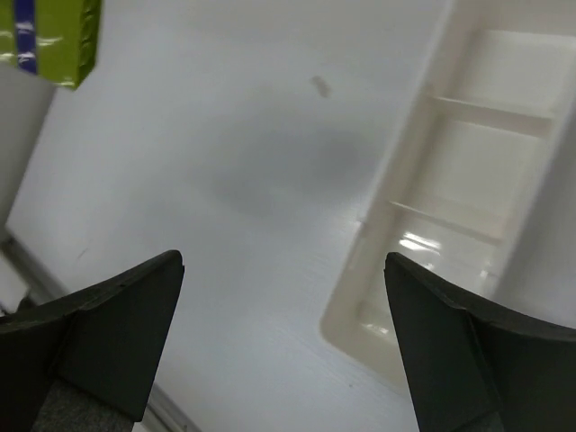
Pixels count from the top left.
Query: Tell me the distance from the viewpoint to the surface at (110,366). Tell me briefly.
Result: 9.3 cm, roughly.
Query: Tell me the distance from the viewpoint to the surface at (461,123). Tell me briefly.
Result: 28.8 cm, roughly.
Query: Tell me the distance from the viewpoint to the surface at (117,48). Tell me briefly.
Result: 57.1 cm, roughly.
